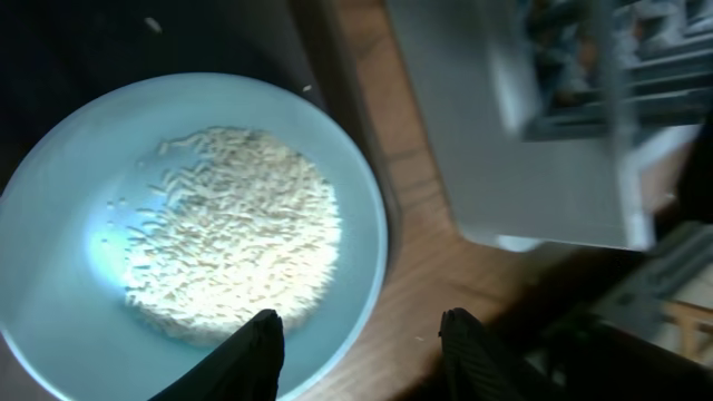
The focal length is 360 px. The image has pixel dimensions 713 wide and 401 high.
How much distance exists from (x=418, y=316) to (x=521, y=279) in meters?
0.084

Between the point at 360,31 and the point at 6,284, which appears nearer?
the point at 6,284

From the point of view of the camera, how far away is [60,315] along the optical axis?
12.6cm

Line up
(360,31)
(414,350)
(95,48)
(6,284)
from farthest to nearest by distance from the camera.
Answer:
1. (414,350)
2. (360,31)
3. (95,48)
4. (6,284)

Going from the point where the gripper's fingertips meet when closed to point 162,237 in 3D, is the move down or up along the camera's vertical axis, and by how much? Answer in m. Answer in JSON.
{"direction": "up", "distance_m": 0.019}

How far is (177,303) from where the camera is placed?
0.151m

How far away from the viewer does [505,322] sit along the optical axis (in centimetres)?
24.4

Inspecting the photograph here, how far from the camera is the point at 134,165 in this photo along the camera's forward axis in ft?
0.462

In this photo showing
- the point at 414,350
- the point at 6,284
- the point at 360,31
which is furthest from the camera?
the point at 414,350

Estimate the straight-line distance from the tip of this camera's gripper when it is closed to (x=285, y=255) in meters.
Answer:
0.074

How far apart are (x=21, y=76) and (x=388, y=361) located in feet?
0.688

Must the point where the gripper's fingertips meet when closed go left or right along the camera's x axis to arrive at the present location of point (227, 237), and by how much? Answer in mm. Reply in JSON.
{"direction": "left", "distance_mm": 55}

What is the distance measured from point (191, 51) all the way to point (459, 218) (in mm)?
160

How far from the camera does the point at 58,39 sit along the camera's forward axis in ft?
0.426

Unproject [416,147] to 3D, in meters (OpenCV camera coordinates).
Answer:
(0.031, -0.029, 0.198)

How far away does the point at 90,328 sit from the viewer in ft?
0.436

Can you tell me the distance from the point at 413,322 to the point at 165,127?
16.4 centimetres

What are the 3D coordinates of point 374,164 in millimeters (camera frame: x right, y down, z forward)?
(8, -19, 186)

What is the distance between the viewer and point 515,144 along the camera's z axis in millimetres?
155

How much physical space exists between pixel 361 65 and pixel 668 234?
29.4cm

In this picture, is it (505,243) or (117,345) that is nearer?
(117,345)

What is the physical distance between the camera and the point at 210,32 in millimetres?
149

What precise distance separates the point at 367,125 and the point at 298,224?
61mm

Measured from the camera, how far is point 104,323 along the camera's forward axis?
137 mm

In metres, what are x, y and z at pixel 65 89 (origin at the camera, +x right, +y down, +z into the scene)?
(-0.109, -0.041, 0.132)

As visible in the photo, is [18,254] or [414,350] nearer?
[18,254]

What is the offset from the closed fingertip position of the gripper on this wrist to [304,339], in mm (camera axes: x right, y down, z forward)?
(-23, 27, 63)
